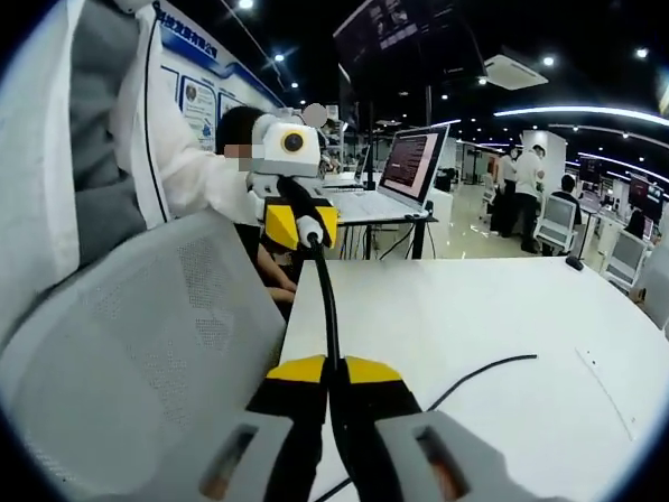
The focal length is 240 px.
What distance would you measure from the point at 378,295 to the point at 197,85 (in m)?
2.528

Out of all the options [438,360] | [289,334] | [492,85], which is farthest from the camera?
[492,85]

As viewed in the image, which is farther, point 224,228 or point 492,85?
point 492,85

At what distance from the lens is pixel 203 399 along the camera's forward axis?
0.690 ft

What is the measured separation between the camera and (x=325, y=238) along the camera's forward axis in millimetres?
193

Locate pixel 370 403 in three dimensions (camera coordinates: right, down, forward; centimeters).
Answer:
(1.2, 5.4, 7.0)

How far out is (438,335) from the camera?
37.3 centimetres

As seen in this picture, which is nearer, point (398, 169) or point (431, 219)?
point (431, 219)

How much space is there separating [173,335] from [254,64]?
3862 mm

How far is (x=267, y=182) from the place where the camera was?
0.245 metres

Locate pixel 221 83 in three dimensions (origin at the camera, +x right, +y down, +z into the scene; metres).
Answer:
(-1.326, -1.949, 2.000)

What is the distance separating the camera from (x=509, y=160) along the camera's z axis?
108.22 inches

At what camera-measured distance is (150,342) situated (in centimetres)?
17.9

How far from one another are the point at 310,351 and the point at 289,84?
449.1cm

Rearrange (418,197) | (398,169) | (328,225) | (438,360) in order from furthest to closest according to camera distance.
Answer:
(398,169), (418,197), (438,360), (328,225)

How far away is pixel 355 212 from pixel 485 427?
545 mm

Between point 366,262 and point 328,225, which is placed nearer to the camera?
point 328,225

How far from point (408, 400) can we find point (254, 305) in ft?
1.077

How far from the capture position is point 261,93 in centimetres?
306.6

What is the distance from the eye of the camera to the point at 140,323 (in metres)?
0.175

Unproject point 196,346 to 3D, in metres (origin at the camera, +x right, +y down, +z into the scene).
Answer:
(-0.168, 0.116, 0.235)

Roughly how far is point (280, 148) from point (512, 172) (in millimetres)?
3902

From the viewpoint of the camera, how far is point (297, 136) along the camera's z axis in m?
0.244
